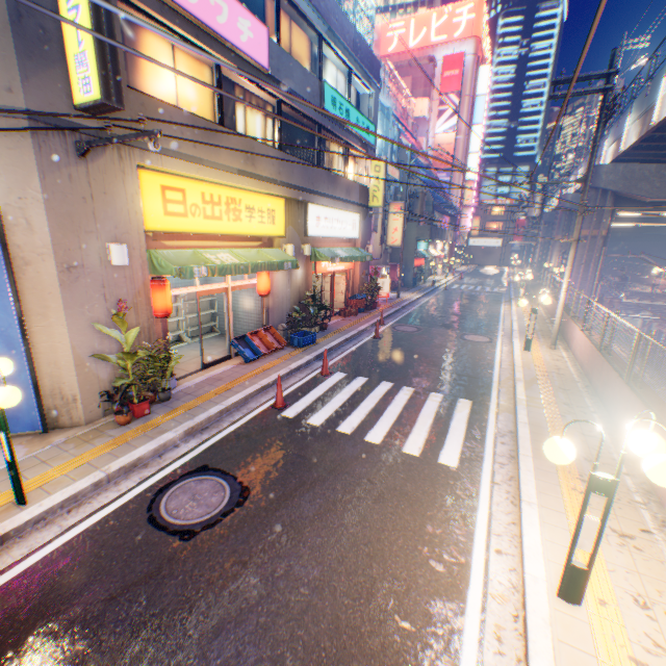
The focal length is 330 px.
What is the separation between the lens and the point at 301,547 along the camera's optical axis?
460 cm

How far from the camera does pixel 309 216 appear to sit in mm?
13719

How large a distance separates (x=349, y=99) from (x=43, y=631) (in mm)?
18550

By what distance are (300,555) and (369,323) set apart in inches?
502

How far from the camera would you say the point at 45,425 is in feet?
21.6

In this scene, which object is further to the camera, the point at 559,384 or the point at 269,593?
the point at 559,384

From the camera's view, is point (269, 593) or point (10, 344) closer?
point (269, 593)

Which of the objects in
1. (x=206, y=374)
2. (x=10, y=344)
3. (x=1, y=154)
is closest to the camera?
(x=1, y=154)

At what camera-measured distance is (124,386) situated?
6.96m

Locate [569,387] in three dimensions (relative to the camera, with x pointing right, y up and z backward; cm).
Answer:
(684, -158, -962)

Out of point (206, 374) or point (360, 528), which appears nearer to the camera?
point (360, 528)

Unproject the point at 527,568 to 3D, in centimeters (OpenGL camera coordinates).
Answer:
(243, -295, -417)

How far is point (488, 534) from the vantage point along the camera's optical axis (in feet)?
16.1

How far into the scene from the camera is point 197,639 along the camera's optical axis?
352 cm

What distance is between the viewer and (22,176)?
5.65 metres

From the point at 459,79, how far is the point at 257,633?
55.4 m

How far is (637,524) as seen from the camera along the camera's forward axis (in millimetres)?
4887

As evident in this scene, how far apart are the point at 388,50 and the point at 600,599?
196 feet

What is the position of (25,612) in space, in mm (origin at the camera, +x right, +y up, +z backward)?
(-3434, -3120, -3719)

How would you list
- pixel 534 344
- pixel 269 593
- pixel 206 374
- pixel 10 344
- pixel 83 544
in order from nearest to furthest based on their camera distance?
pixel 269 593
pixel 83 544
pixel 10 344
pixel 206 374
pixel 534 344

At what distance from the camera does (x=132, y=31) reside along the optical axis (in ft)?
23.8

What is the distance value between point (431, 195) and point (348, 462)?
28.8 m

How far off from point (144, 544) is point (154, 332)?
16.0ft
